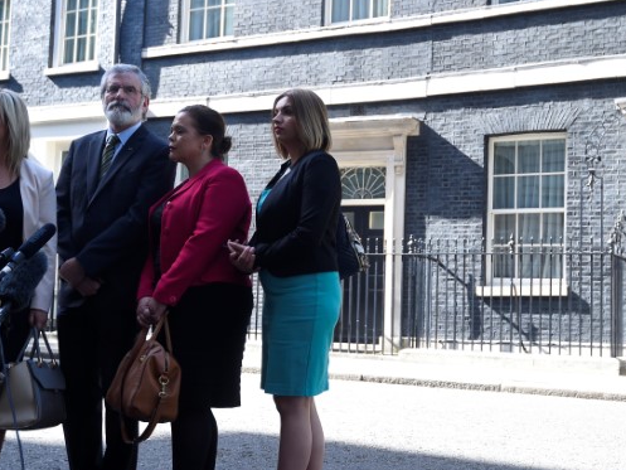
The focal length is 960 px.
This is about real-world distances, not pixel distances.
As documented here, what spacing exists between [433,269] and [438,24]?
3.74m

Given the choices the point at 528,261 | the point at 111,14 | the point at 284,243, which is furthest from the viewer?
the point at 111,14

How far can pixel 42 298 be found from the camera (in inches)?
149

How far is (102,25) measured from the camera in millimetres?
17612

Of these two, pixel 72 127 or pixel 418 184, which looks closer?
pixel 418 184

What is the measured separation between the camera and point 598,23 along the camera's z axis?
13.6 metres

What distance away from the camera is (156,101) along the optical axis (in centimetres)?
1699

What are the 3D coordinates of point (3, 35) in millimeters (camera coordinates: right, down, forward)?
(-6121, -3928, 18965)

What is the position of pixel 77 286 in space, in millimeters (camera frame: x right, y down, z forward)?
(-986, 216, 3997)

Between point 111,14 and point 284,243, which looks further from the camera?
point 111,14

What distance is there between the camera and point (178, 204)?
3827mm

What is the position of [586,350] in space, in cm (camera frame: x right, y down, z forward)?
(373, 158, 1307)

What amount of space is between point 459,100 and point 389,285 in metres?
2.96

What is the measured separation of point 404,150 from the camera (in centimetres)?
1456

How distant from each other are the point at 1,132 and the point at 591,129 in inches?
431

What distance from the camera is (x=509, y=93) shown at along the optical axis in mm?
14053

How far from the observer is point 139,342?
3.66 meters

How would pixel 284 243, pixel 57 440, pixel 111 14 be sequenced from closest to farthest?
pixel 284 243
pixel 57 440
pixel 111 14

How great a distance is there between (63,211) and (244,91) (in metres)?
12.1

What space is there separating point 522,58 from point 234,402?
1132cm

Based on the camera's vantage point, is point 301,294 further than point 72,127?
No

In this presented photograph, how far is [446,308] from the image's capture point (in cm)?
1412

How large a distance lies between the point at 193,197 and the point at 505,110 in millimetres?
10883
